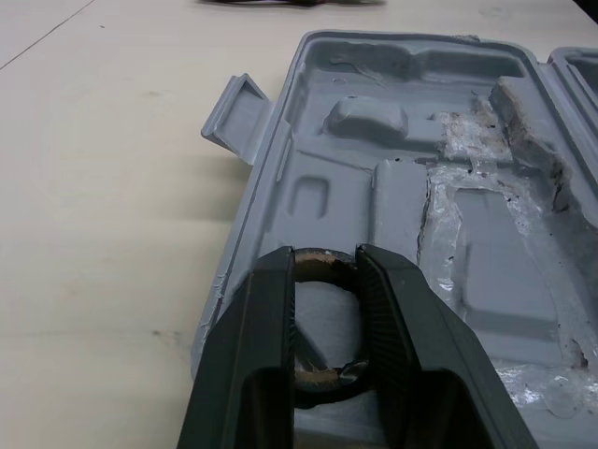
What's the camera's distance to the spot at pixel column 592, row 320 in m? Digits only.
0.107
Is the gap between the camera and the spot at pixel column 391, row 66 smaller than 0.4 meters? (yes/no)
yes
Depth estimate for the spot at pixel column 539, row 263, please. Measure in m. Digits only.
0.120
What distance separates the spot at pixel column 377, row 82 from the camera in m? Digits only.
0.198
